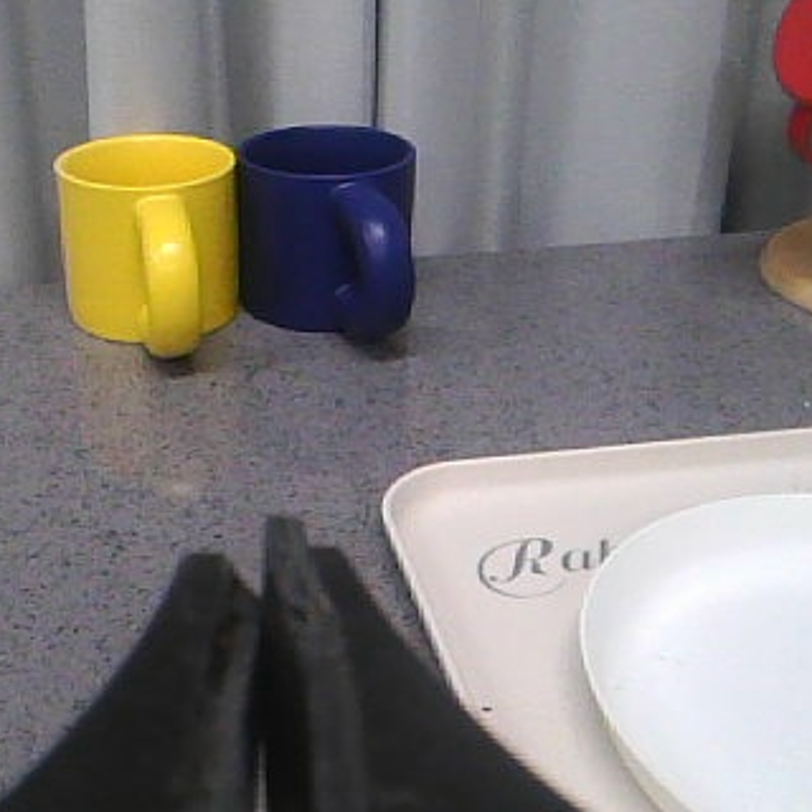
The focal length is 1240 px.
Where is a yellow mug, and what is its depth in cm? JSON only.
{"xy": [148, 201], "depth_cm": 56.6}
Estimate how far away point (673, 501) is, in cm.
46.6
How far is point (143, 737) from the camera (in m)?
0.084
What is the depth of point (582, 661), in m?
0.390
